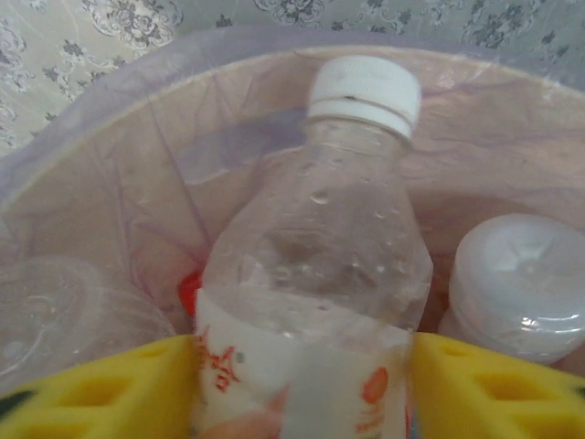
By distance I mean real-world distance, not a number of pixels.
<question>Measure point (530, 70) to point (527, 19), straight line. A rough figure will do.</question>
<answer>around 26 cm</answer>
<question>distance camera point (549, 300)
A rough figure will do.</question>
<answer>around 13 cm</answer>
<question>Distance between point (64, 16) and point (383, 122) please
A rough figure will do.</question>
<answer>around 25 cm</answer>
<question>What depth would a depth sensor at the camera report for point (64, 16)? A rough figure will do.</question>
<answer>around 24 cm</answer>
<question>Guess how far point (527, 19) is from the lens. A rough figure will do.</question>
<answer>around 31 cm</answer>
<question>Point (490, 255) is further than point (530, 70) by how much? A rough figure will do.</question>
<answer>around 3 cm</answer>
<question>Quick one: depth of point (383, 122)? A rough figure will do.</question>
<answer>around 12 cm</answer>
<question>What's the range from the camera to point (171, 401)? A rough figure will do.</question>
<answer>around 8 cm</answer>
